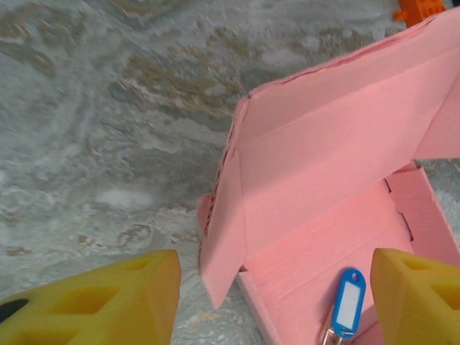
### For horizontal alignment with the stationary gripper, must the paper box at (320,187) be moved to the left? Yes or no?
yes

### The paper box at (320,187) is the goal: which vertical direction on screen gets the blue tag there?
up

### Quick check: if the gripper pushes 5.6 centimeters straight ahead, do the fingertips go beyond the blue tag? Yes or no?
no

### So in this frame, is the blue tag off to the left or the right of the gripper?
right

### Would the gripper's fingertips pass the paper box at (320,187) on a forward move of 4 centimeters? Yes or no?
no

